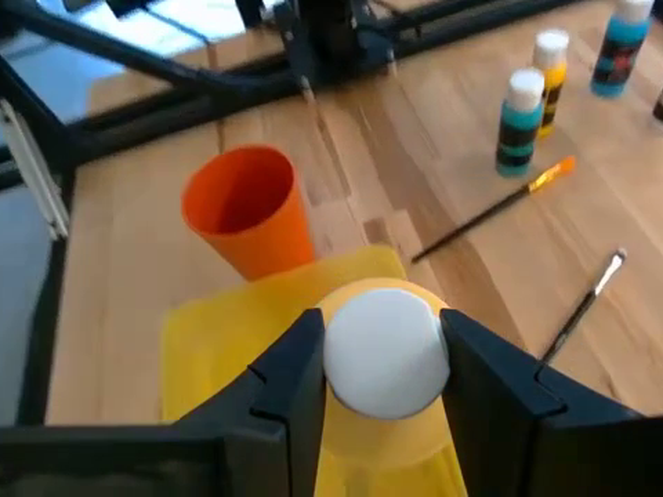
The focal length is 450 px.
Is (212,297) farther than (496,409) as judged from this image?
Yes

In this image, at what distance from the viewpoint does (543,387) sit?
0.212 ft

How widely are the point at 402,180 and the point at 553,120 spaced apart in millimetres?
162

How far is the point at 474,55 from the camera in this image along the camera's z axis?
0.541 m

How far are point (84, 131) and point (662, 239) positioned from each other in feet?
2.141

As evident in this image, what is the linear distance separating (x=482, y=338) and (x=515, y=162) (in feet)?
1.232

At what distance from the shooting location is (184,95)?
586mm

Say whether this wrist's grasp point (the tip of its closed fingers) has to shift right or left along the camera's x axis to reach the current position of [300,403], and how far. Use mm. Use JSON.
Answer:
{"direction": "left", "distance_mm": 18}

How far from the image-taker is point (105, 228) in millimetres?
512

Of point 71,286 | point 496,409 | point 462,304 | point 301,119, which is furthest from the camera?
point 301,119

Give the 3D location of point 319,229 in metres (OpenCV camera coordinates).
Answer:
(-0.011, -0.018, 0.447)

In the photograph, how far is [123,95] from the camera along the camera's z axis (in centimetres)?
63.8

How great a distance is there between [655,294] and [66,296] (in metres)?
0.548

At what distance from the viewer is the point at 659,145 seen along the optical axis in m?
0.416

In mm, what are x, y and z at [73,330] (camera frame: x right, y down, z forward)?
(-254, 81, 444)

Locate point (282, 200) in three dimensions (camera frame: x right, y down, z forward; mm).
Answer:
(-41, -40, 378)

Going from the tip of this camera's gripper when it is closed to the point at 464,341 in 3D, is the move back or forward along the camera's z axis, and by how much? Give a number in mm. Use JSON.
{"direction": "back", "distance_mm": 26}

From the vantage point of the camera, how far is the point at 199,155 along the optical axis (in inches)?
21.50

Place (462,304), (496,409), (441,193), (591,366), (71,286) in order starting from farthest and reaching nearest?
(71,286) > (441,193) > (462,304) > (591,366) > (496,409)

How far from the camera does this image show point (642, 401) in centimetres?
30.7

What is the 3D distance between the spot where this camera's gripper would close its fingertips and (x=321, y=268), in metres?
0.239

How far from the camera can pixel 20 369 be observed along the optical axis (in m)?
0.478

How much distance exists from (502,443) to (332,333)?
0.038 metres

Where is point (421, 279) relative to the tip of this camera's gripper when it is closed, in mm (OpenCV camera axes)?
(67, 9, 286)

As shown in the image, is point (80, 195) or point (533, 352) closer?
point (533, 352)

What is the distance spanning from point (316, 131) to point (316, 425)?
0.475 metres

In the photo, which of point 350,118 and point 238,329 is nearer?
point 238,329
